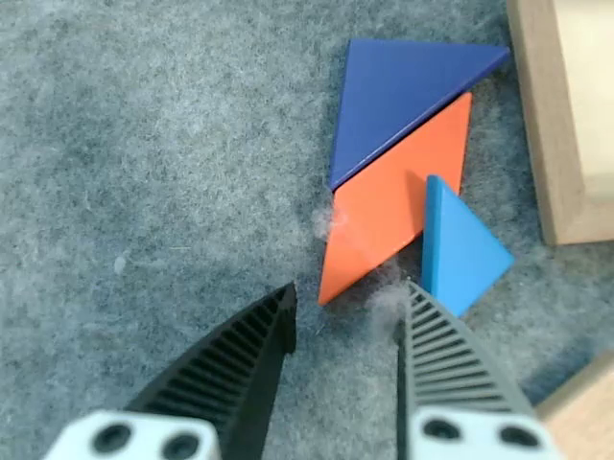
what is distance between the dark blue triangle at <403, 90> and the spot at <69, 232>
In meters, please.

0.12 meters

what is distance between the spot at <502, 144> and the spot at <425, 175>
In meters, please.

0.03 meters

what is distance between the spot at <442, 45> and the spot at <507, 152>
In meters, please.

0.04 meters

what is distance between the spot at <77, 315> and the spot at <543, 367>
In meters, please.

0.15 meters

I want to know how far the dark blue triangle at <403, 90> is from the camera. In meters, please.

0.13 meters

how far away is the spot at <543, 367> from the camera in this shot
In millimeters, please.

122 millimeters

